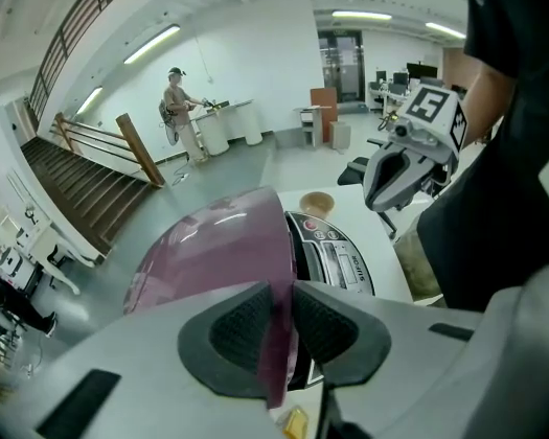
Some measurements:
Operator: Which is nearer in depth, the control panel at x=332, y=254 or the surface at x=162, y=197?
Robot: the control panel at x=332, y=254
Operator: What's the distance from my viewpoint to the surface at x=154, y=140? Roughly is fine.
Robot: 2.9m
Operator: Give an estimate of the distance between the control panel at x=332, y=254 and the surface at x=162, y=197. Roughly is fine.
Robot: 2.5m
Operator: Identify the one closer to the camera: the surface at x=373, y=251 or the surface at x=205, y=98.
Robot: the surface at x=373, y=251
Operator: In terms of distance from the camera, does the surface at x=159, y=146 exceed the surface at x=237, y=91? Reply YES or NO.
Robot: YES
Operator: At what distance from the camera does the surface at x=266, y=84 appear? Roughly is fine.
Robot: 2.1m
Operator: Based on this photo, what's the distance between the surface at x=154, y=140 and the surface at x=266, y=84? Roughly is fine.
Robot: 2.8m
